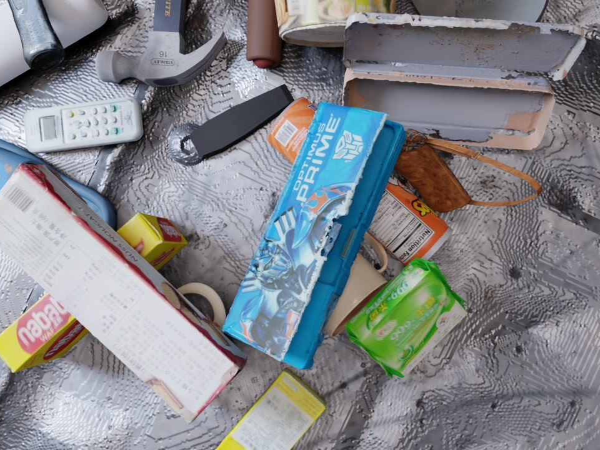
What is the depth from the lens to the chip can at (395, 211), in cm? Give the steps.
Edge pixels: (281, 113), (435, 252)
Real span parallel to the image plane ≈ 22.1 cm
Span in the image = √((435 − 281)² + (252 − 113)²) = 207 px
Focal length ≈ 570 px
Depth = focal length × real span ÷ span in the image = 570 × 22.1 ÷ 207 = 60.9 cm
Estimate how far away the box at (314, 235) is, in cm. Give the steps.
Edge pixels: (366, 109), (265, 352)
Real span parallel to the image plane ≈ 24.4 cm
Span in the image = √((366 − 265)² + (352 − 109)²) = 263 px
Depth = focal length × real span ÷ span in the image = 570 × 24.4 ÷ 263 = 52.9 cm
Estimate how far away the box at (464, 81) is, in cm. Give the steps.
Edge pixels: (344, 32), (584, 48)
Real span parallel to the image plane ≈ 23.9 cm
Span in the image = √((584 − 344)² + (48 − 32)²) = 241 px
Depth = focal length × real span ÷ span in the image = 570 × 23.9 ÷ 241 = 56.5 cm
